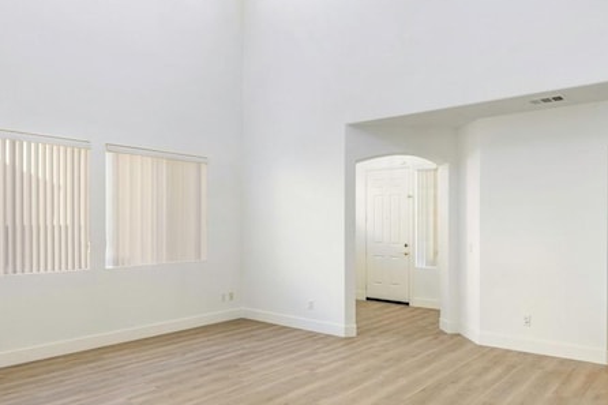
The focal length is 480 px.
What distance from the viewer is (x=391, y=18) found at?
575 cm

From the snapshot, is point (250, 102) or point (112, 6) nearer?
point (112, 6)

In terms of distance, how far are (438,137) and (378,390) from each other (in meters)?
3.57

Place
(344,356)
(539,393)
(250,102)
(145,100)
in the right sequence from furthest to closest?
1. (250,102)
2. (145,100)
3. (344,356)
4. (539,393)

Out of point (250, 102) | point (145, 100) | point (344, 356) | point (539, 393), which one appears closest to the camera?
point (539, 393)

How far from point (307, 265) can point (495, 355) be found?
8.56 feet

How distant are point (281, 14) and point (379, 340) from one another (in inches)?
186

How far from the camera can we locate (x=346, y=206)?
619 cm

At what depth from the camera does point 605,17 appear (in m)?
4.22

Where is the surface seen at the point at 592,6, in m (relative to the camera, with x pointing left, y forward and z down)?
(-2.59, 4.30, -1.76)

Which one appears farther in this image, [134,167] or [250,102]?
[250,102]

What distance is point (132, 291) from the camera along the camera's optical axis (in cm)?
597

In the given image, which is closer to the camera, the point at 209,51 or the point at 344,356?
the point at 344,356

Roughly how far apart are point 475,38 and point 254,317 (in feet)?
15.6

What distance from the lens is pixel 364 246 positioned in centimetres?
923

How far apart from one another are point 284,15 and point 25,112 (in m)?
3.65

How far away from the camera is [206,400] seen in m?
3.95

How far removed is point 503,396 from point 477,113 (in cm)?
306

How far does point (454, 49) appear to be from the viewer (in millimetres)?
5159

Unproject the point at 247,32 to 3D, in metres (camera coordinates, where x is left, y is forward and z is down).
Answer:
(0.86, 7.45, -2.60)

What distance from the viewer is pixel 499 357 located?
16.6ft

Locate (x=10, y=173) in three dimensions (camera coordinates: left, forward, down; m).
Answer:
(2.98, 4.97, -0.29)

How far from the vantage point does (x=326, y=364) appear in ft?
16.1
